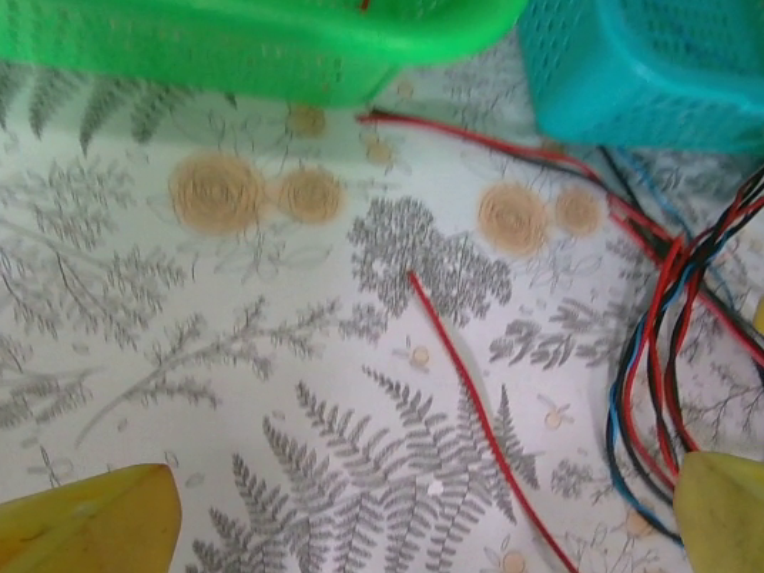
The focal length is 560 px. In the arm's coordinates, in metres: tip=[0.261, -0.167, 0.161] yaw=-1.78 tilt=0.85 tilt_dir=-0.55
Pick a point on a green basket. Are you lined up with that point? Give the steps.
Green basket: pixel (257, 17)
Spot straight below the gripper: (297, 480)
Error right in the image: about -0.034 m
Error up in the image: about 0.132 m
Image right, in the arm's axes = (cos(yaw), sin(yaw)) = (cos(-1.78), sin(-1.78)) = (-0.208, -0.978)
Image up, in the arm's axes = (-sin(yaw), cos(yaw)) = (0.978, -0.208)
Move = error right * image right + error up * image up = -0.034 * (-0.208, -0.978) + 0.132 * (0.978, -0.208) = (0.136, 0.006) m
New position = tip + move = (0.261, -0.167) + (0.136, 0.006) = (0.397, -0.161) m
Distance to move = sqrt(0.136^2 + 0.006^2) = 0.136 m
Lined up (within 0.02 m)? 0.136 >= 0.02, so no
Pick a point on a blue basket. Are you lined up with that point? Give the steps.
Blue basket: pixel (716, 46)
Spot straight below the gripper: (297, 480)
Error right in the image: about 0.270 m
Error up in the image: about 0.281 m
Image right, in the arm's axes = (cos(yaw), sin(yaw)) = (cos(-1.78), sin(-1.78)) = (-0.208, -0.978)
Image up, in the arm's axes = (-sin(yaw), cos(yaw)) = (0.978, -0.208)
Move = error right * image right + error up * image up = 0.270 * (-0.208, -0.978) + 0.281 * (0.978, -0.208) = (0.219, -0.323) m
New position = tip + move = (0.261, -0.167) + (0.219, -0.323) = (0.480, -0.490) m
Distance to move = sqrt(0.219^2 + (-0.323)^2) = 0.390 m
Lined up (within 0.02 m)? 0.390 >= 0.02, so no
